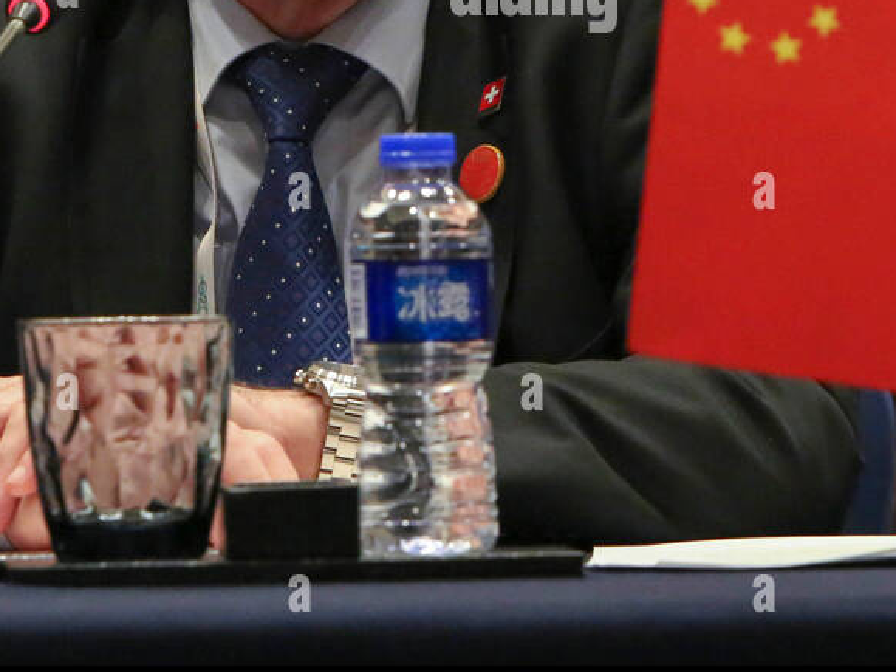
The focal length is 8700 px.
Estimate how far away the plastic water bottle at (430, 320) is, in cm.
357.7
